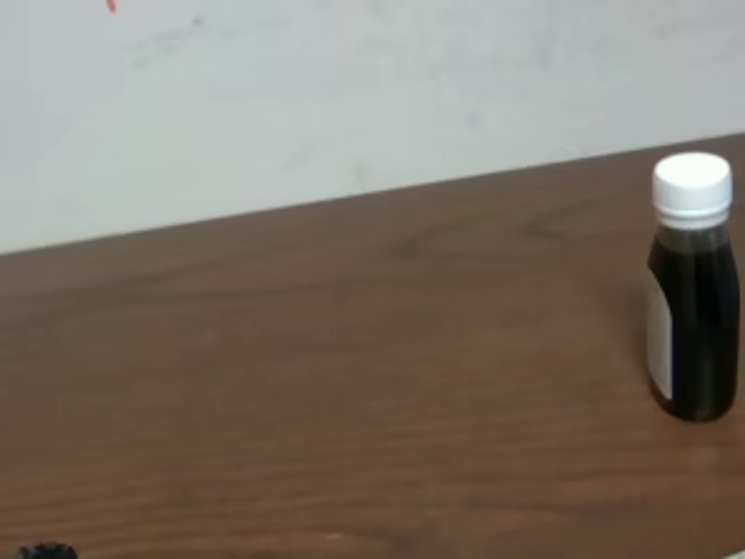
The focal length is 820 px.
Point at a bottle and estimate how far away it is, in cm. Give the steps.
Pixel: (693, 302)
Edge pixels: (648, 287), (736, 287)
Size in the image = 736 - 648 = 88 px
True size ≈ 3.5 cm
Distance = focal length · true size / size in the image = 820 · 3.5 / 88 = 32.6 cm
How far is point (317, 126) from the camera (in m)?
0.590
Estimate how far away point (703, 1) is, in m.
0.557
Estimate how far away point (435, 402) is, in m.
0.397
